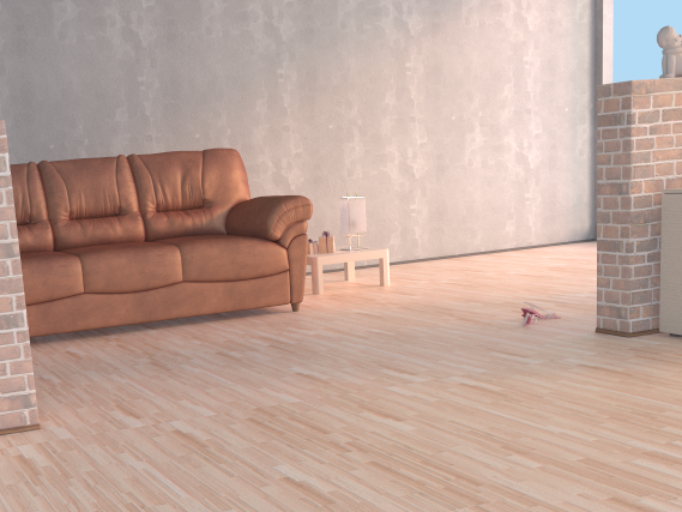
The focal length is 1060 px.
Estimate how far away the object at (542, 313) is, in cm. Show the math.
Edge pixels: (523, 304), (559, 318)
Real span ≈ 18.8 cm
Span in the image = sqrt((559 - 523)^2 + (318 - 304)^2) = 39 px
Distance = focal length * real span / span in the image = 1060 * 18.8 / 39 = 511.0 cm
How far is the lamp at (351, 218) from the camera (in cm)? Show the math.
Edge pixels: (357, 196), (358, 247)
Real span ≈ 33.9 cm
Span in the image = sqrt((358 - 357)^2 + (247 - 196)^2) = 51 px
Distance = focal length * real span / span in the image = 1060 * 33.9 / 51 = 704.6 cm
